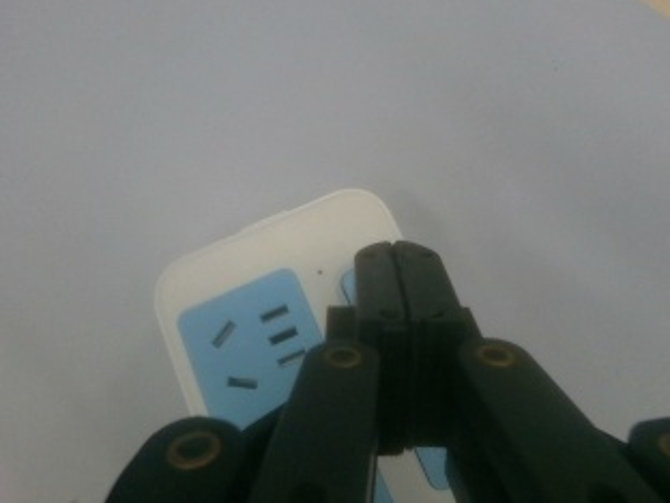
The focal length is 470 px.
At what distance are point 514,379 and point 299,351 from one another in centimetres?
7.0

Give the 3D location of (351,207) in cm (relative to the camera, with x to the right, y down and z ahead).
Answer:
(0.5, -1.3, 13.6)

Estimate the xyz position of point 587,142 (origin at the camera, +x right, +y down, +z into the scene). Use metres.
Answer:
(0.093, -0.040, 0.167)

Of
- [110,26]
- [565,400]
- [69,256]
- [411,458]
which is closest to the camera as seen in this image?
[565,400]

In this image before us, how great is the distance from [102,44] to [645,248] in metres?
0.22

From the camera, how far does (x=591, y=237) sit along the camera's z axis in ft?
0.52

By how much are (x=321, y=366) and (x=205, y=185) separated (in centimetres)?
11.6

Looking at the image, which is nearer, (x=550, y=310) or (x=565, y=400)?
(x=565, y=400)

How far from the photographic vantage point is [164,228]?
0.17 meters

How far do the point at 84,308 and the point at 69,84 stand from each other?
8.7cm

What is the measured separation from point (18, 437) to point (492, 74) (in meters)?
0.21

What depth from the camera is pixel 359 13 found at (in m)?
0.18

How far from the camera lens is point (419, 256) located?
102mm

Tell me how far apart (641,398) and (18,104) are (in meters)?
0.24

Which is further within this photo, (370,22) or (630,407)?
(370,22)

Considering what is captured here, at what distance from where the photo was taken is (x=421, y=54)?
0.18 metres

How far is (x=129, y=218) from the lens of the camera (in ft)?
0.55

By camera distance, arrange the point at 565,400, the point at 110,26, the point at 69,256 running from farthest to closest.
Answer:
the point at 110,26
the point at 69,256
the point at 565,400

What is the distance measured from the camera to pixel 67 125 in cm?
17.8

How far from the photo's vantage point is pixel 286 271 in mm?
131

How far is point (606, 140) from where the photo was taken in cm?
16.7

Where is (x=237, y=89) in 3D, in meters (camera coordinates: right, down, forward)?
(-0.037, -0.062, 0.178)

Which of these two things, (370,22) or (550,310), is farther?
(370,22)
